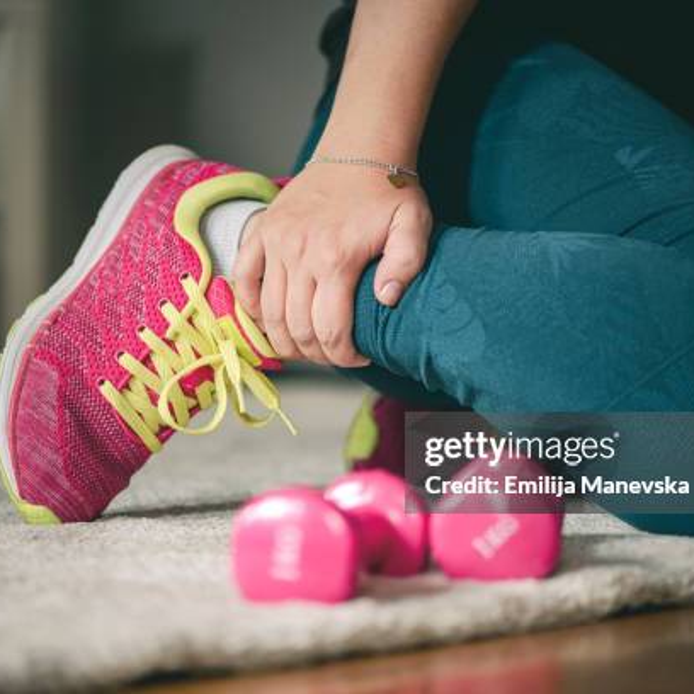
What is the length of the pink mesh upper located at (87, 351) at its widest or tallest, whichever is longer? No need to be exact.
Around 24 centimetres.
Looking at this picture, how long is the gold bracelet located at (392, 169)? No need to be exact.
Around 6 centimetres.
Is the pink mesh upper located at (87, 351) more than 4 centimetres wide, edge to edge? True or false?
True.
Report the longest visible dimension of the pink sneaker located at (126, 344). No need to be exact.
Around 25 centimetres.
